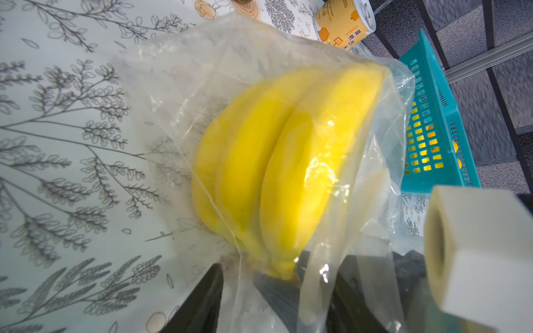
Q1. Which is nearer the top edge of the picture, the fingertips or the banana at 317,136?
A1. The banana at 317,136.

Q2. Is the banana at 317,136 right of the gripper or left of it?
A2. Right.

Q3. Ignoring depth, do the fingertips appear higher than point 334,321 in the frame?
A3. Yes.

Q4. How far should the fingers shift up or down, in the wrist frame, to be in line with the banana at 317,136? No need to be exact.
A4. 7 centimeters up.

